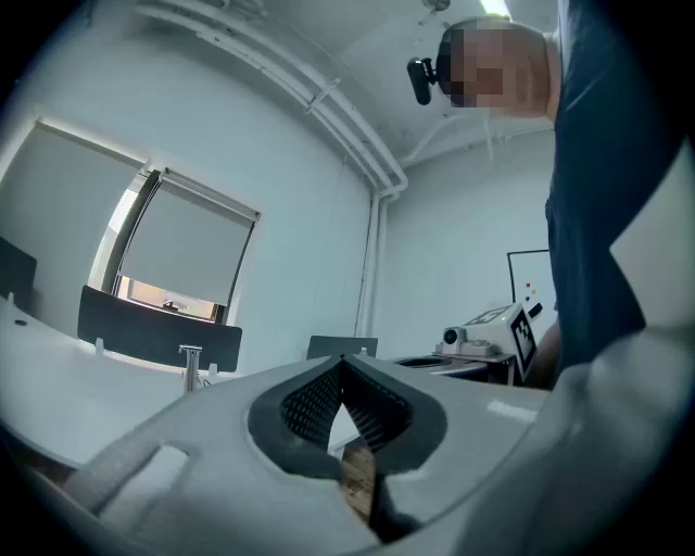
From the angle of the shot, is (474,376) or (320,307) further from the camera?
(320,307)

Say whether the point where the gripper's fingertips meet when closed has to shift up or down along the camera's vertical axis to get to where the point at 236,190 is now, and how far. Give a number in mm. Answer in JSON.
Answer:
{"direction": "up", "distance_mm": 599}

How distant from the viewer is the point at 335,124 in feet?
3.963

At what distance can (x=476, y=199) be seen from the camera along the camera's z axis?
1.313 meters

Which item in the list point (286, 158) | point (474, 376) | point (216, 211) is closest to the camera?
point (474, 376)

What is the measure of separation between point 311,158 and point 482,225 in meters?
1.710

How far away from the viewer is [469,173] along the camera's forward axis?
4.614ft

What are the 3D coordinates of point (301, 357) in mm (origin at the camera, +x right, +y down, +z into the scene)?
(-320, 576, 1055)

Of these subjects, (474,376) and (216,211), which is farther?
(216,211)

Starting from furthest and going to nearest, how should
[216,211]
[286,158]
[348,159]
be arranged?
[348,159] → [286,158] → [216,211]

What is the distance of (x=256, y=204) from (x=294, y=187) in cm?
35.0

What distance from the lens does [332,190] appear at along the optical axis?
146.3cm

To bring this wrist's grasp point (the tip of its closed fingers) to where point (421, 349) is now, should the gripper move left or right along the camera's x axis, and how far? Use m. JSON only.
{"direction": "right", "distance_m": 0.638}

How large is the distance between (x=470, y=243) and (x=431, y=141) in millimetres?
1528

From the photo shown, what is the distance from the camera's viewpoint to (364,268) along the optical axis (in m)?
1.665

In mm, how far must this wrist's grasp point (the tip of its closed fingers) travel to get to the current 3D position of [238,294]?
988

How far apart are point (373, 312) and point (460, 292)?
2.715ft

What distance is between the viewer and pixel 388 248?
1810 mm

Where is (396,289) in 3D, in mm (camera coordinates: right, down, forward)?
(501, 137, 1600)

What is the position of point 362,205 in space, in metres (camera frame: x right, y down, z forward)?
(0.172, -0.796, 1.767)

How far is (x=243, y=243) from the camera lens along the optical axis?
100.0 cm

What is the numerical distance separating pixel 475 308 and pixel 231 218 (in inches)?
76.14

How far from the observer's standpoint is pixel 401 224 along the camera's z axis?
5.899ft

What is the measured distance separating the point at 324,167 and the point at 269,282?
120.9 centimetres

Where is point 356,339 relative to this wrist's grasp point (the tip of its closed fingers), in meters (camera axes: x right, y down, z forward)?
(0.073, 0.479, 1.204)

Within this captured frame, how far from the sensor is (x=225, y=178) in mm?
806
